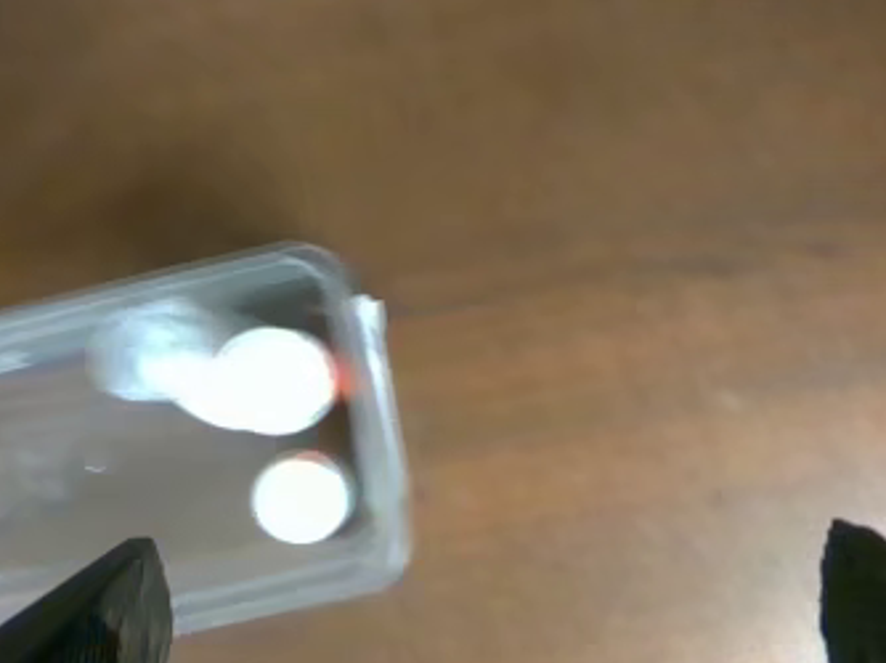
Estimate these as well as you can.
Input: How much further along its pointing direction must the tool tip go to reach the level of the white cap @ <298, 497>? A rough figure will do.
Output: 7 inches forward.
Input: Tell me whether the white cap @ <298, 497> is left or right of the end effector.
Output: Confirmed: left.
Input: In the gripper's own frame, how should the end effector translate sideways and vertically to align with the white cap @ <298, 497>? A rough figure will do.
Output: Move 2 inches left and 5 inches down.
